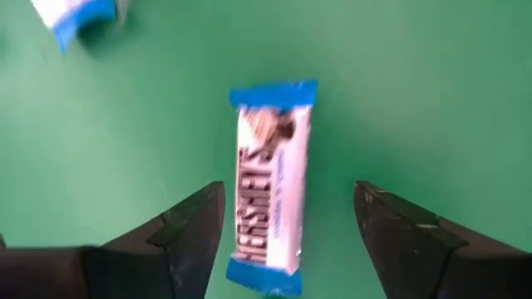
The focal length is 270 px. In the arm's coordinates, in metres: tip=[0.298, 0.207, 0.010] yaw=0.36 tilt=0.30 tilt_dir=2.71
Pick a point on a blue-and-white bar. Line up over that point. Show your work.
Blue-and-white bar: pixel (268, 188)
Going straight down, the gripper lands at: (290, 193)
Offset right in the image ≈ -0.009 m
Offset up in the image ≈ 0.002 m
Image right, in the arm's axes = (cos(yaw), sin(yaw)) = (cos(0.36), sin(0.36)) = (0.936, 0.352)
Image up, in the arm's axes = (-sin(yaw), cos(yaw)) = (-0.352, 0.936)
Move = offset right * image right + offset up * image up = -0.009 * (0.936, 0.352) + 0.002 * (-0.352, 0.936) = (-0.009, -0.001) m
New position = tip + move = (0.298, 0.207) + (-0.009, -0.001) = (0.289, 0.206) m
Length of the move = sqrt((-0.009)^2 + (-0.001)^2) = 0.009 m
Lined up already (within 0.02 m)? 0.009 < 0.02, so yes
